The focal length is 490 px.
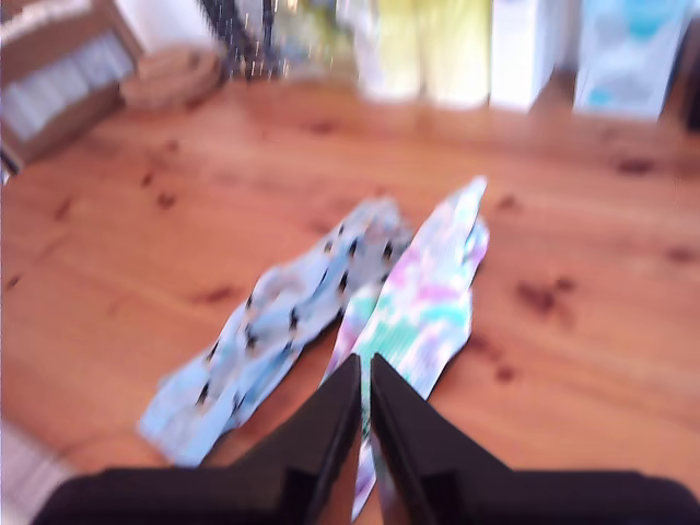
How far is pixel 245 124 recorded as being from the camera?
2.555 ft

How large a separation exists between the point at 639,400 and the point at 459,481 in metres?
0.36

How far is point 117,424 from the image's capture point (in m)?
0.42

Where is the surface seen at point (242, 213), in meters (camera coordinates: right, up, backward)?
(-0.142, 0.063, -0.607)

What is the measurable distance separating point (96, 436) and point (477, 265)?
1.180ft

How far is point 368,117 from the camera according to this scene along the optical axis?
718 millimetres

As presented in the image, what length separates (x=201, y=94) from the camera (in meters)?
0.89

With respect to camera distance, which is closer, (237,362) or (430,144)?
(237,362)

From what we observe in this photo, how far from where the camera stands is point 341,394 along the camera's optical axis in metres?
0.10

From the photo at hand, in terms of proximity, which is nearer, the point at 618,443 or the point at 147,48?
the point at 618,443

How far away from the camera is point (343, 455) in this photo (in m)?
0.10

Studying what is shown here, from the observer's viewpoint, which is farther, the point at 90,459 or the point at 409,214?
the point at 409,214

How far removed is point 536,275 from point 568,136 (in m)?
0.23

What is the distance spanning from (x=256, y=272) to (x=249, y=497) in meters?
0.48

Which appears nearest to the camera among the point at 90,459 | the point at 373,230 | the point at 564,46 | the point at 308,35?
the point at 90,459

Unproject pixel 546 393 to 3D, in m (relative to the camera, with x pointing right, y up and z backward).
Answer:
(0.140, -0.095, -0.368)

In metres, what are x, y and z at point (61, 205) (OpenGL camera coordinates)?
(-0.421, 0.086, -0.708)

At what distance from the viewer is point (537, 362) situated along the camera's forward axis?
0.39 meters

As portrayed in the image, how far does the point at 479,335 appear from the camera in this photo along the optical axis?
1.364ft

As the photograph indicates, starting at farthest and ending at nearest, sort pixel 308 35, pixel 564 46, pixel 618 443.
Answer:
pixel 308 35
pixel 564 46
pixel 618 443

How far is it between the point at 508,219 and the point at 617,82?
0.23 m

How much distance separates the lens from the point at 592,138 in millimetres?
580

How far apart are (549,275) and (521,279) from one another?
0.03 metres
